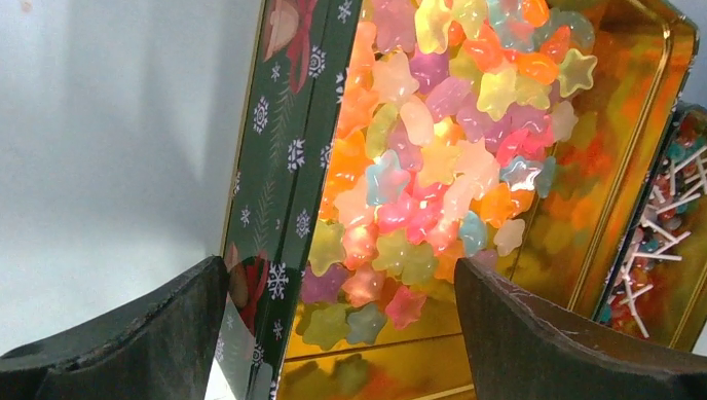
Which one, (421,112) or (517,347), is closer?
(517,347)

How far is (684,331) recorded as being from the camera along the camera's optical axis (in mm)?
312

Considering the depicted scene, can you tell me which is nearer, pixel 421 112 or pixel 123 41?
pixel 123 41

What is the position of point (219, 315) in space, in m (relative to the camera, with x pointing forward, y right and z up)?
(0.131, -0.040, -0.035)

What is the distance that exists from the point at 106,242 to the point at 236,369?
0.186 feet

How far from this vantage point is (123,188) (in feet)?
0.438

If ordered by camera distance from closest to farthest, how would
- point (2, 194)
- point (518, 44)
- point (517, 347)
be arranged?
point (517, 347), point (2, 194), point (518, 44)

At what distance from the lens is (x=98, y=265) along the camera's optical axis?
5.34 inches

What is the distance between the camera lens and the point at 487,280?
11.7 centimetres

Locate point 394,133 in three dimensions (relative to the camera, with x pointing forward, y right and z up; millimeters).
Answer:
(156, 14, 23)

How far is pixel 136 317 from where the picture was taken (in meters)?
0.090

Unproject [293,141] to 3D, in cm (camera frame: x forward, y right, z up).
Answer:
(12.1, -1.6, 1.6)

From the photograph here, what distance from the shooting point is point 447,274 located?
7.50 inches

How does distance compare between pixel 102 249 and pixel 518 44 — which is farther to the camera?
pixel 518 44

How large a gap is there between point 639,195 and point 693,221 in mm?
167

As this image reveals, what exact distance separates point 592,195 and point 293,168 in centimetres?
15.8

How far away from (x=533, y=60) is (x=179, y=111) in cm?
13.7

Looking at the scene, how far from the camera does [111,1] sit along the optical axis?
0.118 metres

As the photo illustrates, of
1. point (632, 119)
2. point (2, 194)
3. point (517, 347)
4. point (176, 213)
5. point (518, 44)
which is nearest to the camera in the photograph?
point (517, 347)

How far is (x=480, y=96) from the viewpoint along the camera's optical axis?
0.561ft

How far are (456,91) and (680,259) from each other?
0.873 ft

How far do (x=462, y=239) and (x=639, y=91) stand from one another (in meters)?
0.105

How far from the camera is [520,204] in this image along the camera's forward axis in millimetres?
203
